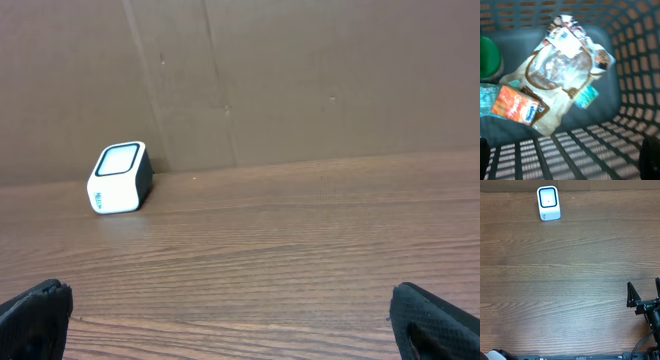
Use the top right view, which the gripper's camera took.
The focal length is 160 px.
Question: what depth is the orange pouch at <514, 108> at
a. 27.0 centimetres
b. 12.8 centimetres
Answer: a. 27.0 centimetres

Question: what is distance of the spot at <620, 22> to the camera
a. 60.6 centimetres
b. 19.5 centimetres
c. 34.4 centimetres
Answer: c. 34.4 centimetres

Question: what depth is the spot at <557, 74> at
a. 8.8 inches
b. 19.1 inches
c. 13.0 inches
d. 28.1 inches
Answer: c. 13.0 inches

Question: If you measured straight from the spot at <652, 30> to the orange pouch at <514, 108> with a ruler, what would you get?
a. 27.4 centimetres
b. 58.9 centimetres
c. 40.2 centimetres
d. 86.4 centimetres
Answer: a. 27.4 centimetres

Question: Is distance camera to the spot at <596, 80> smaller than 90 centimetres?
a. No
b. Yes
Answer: b. Yes

